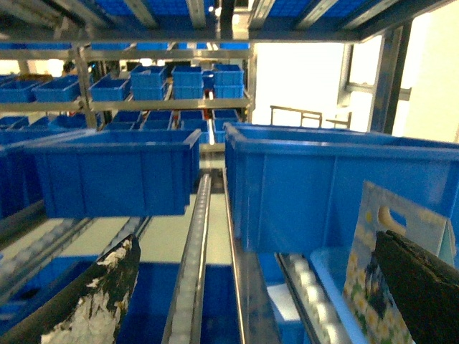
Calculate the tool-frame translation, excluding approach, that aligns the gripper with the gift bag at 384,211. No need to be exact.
14 centimeters right; 11 centimeters down
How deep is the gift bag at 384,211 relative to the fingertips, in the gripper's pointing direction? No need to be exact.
16 centimeters
